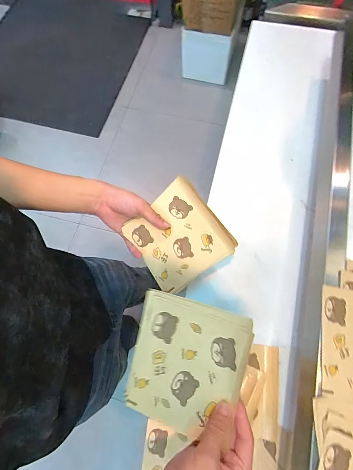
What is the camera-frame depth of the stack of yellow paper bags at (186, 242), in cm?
42.2
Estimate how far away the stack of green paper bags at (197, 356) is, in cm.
31.7
